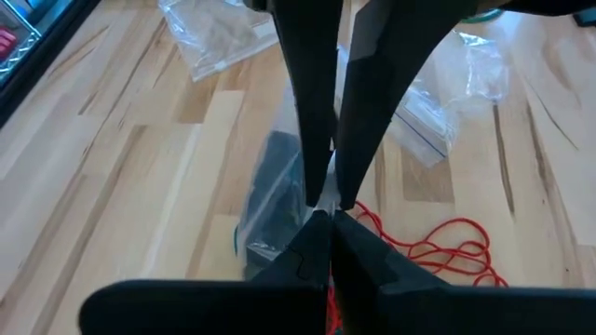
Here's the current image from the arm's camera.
**Question:** Of the spot at pixel (x=437, y=17) and the spot at pixel (x=522, y=18), which is a longer way from the camera? Reply in plain English.
**Answer:** Farther: the spot at pixel (x=522, y=18)

**Question:** How long would a straight line from the spot at pixel (x=150, y=33) to the spot at pixel (x=534, y=251) be? Reply in plain English.
**Answer:** About 0.537 m.

**Question:** Which is closer: the spot at pixel (x=75, y=33), the spot at pixel (x=534, y=251)? Reply in plain English.
**Answer:** It looks like the spot at pixel (x=534, y=251) is nearer.

**Question:** How far is the spot at pixel (x=89, y=73) from me, looking through this camera? Reply in plain English.
**Answer:** 0.417 m, roughly.

**Question:** Give me the direct distance from the spot at pixel (x=75, y=33) to the spot at pixel (x=522, y=18). Reply in plain English.
**Answer:** Somewhere around 0.642 m.

**Question:** In this photo, does the spot at pixel (x=150, y=33) lie less than 0.2 m from the point the shot was taken from? True or false?
**Answer:** false

**Question:** Give the depth of the spot at pixel (x=16, y=82) relative to the camera. Reply in plain English.
**Answer:** It's 0.406 m away.

